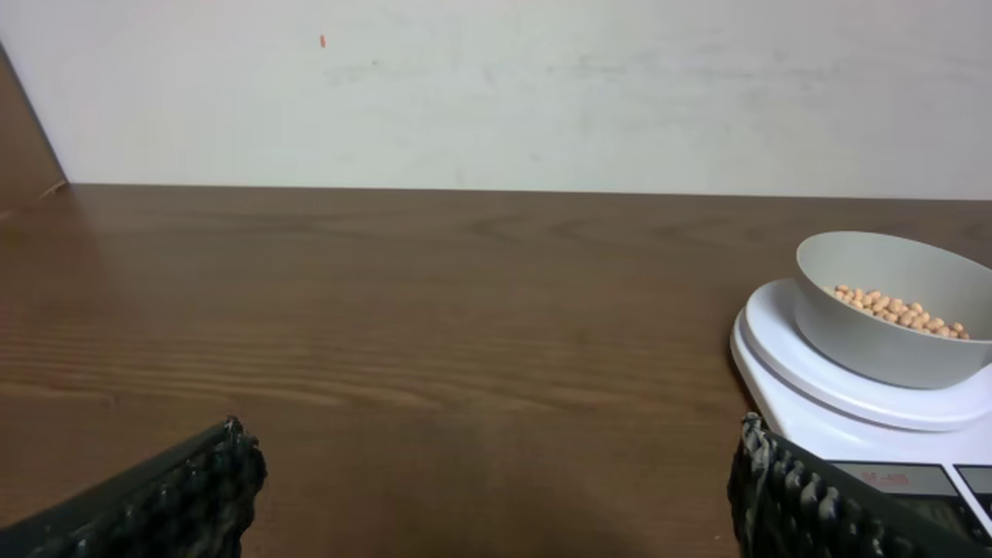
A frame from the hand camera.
**Question:** Is the bowl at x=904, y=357 on the gripper's right or left side?
A. right B. left
**Answer:** A

**Question:** How far is the scale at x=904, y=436 from where the picture was taken?
A. 27.5cm B. 55.5cm
**Answer:** A

**Question:** How much farther forward along the gripper's axis is the bowl than the fingertips?
A. 9.2cm B. 5.6cm C. 15.1cm
**Answer:** C

**Question:** Do I correct left or right to get aligned with the scale?
A. left B. right
**Answer:** B

